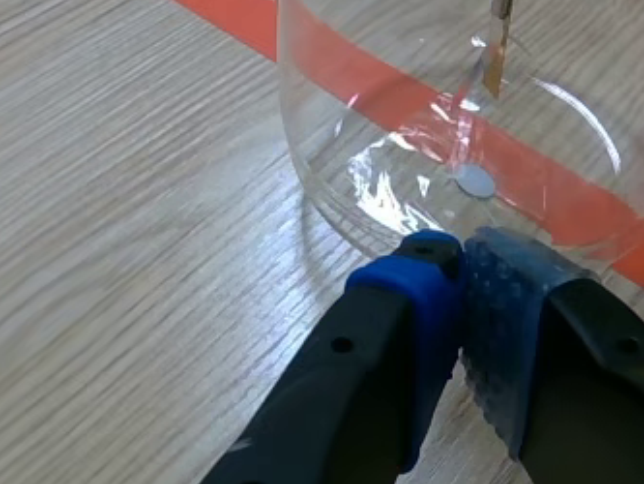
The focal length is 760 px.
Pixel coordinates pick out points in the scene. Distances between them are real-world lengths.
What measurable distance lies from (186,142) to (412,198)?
0.079 metres

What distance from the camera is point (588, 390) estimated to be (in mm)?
89

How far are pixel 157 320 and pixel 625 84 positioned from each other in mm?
111

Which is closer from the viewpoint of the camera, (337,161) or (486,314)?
(486,314)

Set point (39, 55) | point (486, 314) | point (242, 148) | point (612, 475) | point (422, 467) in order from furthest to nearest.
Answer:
point (39, 55) → point (242, 148) → point (422, 467) → point (486, 314) → point (612, 475)

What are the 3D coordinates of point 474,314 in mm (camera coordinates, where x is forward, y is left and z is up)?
(118, -24, -11)

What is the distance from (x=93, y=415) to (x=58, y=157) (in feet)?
0.247

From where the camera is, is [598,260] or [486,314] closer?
[486,314]

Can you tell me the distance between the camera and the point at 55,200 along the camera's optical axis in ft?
0.643

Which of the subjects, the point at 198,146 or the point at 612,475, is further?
the point at 198,146

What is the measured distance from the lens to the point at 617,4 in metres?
0.129

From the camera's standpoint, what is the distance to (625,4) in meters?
0.129

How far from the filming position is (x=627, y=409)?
8.1 cm

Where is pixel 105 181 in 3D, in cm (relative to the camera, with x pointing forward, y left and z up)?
(19.9, 5.4, 1.5)

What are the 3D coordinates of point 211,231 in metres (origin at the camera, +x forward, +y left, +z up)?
(0.186, 0.026, 0.003)

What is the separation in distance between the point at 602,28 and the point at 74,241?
0.128 meters

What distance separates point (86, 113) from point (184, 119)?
27mm

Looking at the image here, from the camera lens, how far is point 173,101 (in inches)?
8.45

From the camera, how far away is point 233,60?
223 mm

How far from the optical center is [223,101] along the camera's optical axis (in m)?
0.213

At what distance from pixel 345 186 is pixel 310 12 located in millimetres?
36

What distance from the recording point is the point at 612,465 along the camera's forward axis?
85mm

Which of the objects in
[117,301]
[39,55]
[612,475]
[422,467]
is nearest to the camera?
[612,475]
